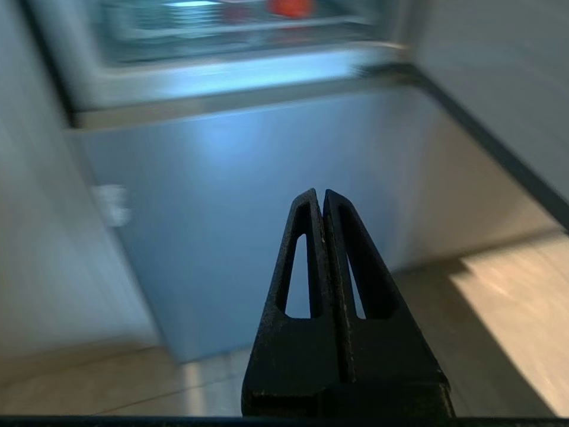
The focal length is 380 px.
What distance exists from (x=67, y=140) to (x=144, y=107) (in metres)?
0.153

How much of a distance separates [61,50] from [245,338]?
0.843 m

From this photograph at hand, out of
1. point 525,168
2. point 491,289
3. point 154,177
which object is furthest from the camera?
point 491,289

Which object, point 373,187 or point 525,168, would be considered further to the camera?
point 373,187

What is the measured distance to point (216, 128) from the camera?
1.986 ft

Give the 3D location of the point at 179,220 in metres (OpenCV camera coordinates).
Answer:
(-0.196, 0.012, 0.715)

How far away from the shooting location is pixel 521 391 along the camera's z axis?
1.082 metres

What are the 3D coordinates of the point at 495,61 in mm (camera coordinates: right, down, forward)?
(262, -188, 467)

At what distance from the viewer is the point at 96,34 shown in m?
0.541

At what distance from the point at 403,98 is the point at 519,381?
3.119 feet

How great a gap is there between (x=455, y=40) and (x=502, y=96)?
0.395 feet

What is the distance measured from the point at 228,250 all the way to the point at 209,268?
6.7 cm

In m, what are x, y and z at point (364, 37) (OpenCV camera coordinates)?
(0.142, -0.312, 0.672)

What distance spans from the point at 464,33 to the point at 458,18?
24 mm

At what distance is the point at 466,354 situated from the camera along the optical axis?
1152 millimetres

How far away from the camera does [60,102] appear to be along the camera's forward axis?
0.602 meters

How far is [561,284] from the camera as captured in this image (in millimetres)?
1335

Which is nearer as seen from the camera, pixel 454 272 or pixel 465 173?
pixel 465 173

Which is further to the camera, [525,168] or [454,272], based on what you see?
[454,272]

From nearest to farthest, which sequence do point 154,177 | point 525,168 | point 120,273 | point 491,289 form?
point 525,168 → point 154,177 → point 120,273 → point 491,289

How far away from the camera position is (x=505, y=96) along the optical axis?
1.512 feet

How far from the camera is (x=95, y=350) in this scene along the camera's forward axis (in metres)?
1.068

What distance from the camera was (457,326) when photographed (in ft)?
3.981
